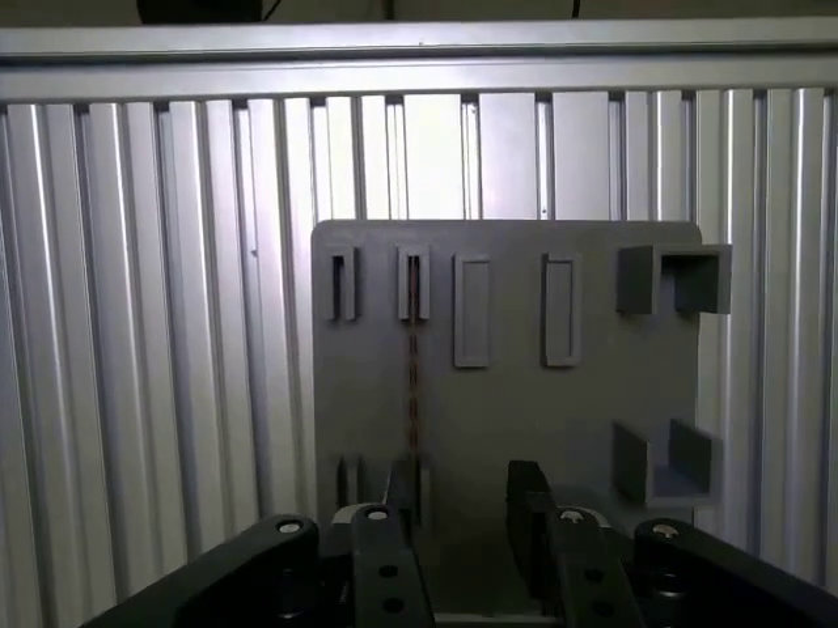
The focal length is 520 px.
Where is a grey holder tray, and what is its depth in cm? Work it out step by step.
Location: (559, 326)
Opposite edges: (316, 416), (693, 416)
Size in the image = 693 - 316 = 377 px
True size: about 20.3 cm
Depth = focal length * true size / size in the image = 520 * 20.3 / 377 = 28.0 cm
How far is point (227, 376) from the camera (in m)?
0.274
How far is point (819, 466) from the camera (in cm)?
29.3
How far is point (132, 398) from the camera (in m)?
0.272
